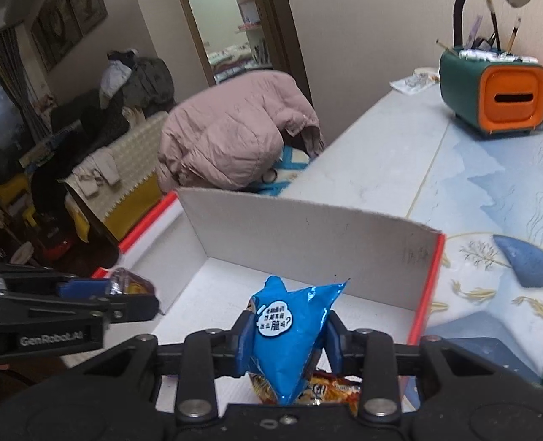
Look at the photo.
### In this picture, how far from the camera is point <390, 297>? Measure in meters. Answer in JSON.
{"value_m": 0.272}

### In this picture, how far from the camera is point <372, 258>? Measure in meters. Answer in JSON.
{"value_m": 0.252}

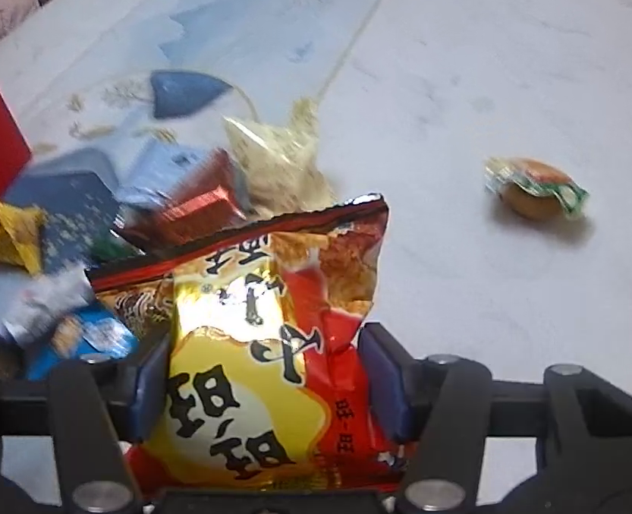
### In this picture, how far from the camera is point <185, 105>? Measure in meters. Answer in JSON.
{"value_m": 0.460}

### In this picture, how far from the camera is point <6, 166>? Measure in meters. Answer in JSON.
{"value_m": 0.411}

